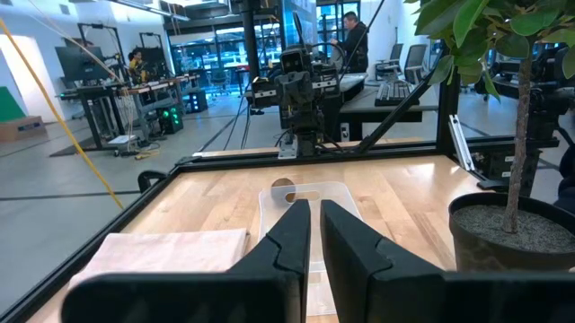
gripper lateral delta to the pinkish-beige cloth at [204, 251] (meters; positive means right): -0.139
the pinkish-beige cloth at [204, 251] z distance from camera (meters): 0.435
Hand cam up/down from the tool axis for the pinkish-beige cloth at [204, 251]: down
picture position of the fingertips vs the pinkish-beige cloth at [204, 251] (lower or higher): higher
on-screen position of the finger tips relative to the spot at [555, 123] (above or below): below
